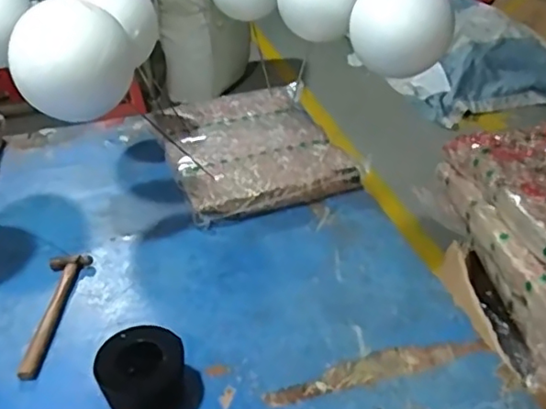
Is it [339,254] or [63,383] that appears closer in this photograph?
[63,383]

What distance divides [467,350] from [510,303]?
0.513 feet

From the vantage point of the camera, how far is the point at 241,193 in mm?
1188

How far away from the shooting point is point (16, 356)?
35.72 inches

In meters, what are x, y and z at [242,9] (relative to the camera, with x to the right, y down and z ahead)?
(-0.079, -0.509, 1.561)

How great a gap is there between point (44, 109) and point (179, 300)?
386 mm

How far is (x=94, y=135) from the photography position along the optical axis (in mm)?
1605

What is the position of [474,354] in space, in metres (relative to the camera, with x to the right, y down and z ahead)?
(0.290, 0.216, 0.873)

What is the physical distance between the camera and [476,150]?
1.136 m

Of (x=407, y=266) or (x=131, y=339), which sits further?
(x=407, y=266)

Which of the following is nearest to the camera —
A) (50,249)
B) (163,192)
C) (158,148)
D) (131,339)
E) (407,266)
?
(131,339)

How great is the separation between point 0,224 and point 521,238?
1.020 meters

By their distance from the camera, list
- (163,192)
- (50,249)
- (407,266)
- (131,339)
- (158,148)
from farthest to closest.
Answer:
1. (158,148)
2. (163,192)
3. (50,249)
4. (407,266)
5. (131,339)

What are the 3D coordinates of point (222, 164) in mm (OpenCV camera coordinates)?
(-111, -88, 1314)

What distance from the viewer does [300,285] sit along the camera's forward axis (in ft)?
3.375

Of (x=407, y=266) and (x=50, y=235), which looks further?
(x=50, y=235)

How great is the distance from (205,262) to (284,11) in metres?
0.627

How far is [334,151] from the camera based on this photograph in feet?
4.292

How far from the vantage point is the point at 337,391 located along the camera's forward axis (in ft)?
2.710

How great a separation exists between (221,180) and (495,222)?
53.9 centimetres

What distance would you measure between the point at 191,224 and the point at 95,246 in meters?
0.193

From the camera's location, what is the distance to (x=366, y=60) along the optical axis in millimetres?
1245

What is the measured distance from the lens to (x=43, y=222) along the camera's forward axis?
4.190ft
